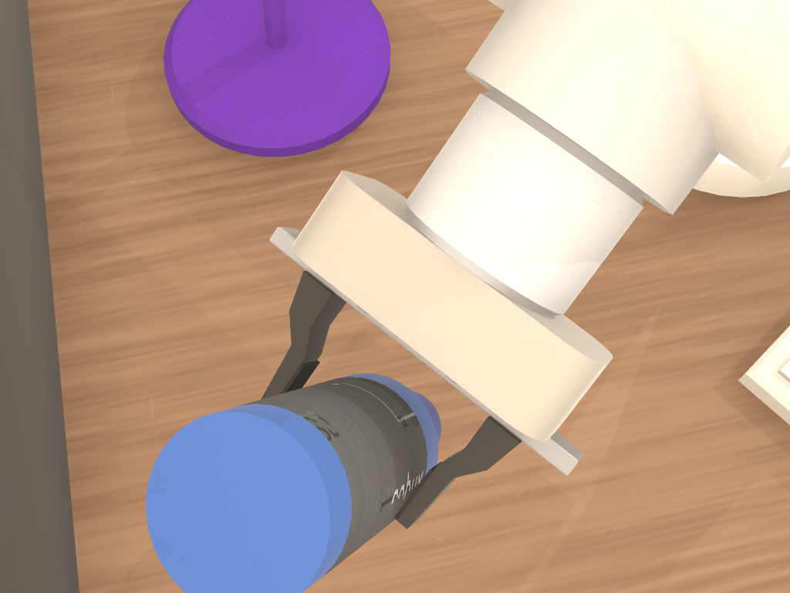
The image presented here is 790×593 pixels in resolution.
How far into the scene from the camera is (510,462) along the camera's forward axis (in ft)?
1.387

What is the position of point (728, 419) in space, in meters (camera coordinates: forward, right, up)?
(0.431, 0.150, -0.055)

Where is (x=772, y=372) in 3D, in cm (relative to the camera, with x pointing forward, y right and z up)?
(42.5, 16.7, -3.4)

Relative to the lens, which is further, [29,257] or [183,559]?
[29,257]

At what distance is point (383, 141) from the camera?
0.489 m

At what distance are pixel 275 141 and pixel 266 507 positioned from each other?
10.47 inches

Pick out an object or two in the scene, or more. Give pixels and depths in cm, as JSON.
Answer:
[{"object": "bottle", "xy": [288, 483], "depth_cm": 23.8}]

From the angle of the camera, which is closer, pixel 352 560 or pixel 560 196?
pixel 560 196

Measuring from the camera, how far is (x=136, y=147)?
0.487 meters

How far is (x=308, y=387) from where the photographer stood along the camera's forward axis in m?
0.297

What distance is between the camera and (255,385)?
17.20 inches

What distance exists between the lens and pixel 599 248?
274 millimetres

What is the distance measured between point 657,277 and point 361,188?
223mm

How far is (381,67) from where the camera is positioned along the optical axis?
1.600 ft

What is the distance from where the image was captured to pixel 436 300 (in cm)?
27.4

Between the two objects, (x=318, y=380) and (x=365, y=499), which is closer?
(x=365, y=499)

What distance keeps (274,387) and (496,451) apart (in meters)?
0.075
